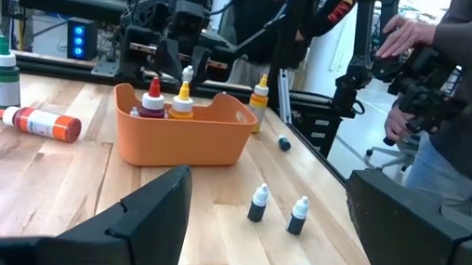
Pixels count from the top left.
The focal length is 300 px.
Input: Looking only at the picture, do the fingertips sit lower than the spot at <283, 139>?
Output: yes
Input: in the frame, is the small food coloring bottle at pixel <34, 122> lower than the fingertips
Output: no
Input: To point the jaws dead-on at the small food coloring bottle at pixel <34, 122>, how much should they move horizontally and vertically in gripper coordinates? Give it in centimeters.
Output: 31.2 centimetres to the left / 8.5 centimetres down
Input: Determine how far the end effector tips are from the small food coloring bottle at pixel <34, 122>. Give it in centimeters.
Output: 44.4 centimetres
